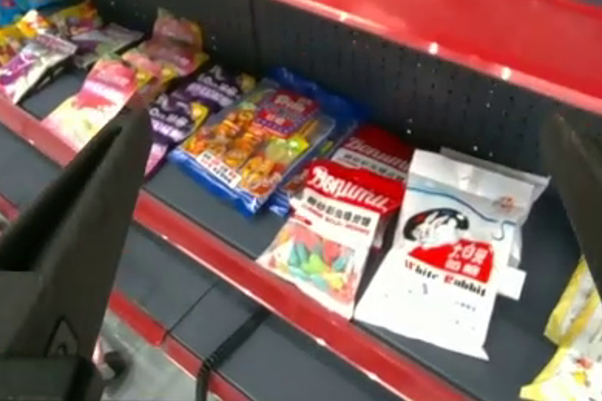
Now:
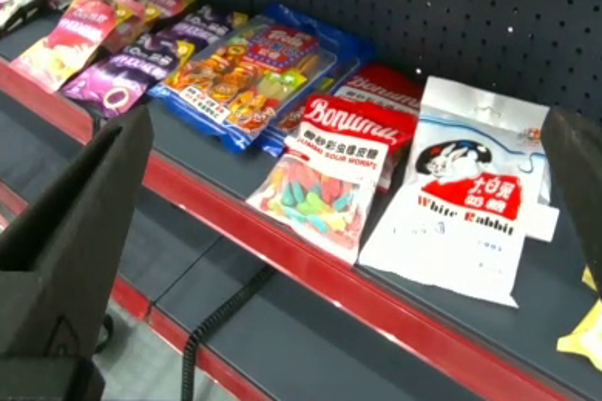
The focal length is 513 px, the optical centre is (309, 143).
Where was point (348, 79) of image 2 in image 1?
[345, 141]
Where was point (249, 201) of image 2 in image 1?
[259, 260]
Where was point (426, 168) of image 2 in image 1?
[412, 235]
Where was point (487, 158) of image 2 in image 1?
[464, 225]
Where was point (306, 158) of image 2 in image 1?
[309, 222]
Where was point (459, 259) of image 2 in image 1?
[439, 318]
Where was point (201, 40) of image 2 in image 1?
[213, 103]
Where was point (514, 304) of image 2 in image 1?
[485, 357]
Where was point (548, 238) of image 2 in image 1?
[516, 296]
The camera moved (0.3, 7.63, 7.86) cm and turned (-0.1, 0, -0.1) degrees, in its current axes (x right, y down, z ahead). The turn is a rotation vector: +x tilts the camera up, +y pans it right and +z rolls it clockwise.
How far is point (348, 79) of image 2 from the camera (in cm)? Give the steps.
In image 1: (345, 141)
Lens distortion: small
Without the rotation = (345, 141) rotated by (0.1, 0, 0.1) degrees = (345, 140)
Disparity in y = 140 - 79 = 61 px
Pixels from centre = 140 - 143 = -3 px
Depth = (focal length × move down - pixels from centre × move ahead) / disparity = (513 × 7.63 - (-3) × 7.86) / 61 = (3914.19 - (-23.58)) / 61 = 3937.77 / 61 = 64.6 cm
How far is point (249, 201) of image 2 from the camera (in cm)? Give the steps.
In image 1: (259, 260)
Lens distortion: small
Without the rotation = (259, 260) rotated by (0.1, 0, 0.1) degrees = (259, 259)
Disparity in y = 259 - 201 = 58 px
Pixels from centre = 259 - 143 = 116 px
Depth = (focal length × move down - pixels from centre × move ahead) / disparity = (513 × 7.63 - 116 × 7.86) / 58 = (3914.19 - 911.76) / 58 = 3002.43 / 58 = 51.8 cm
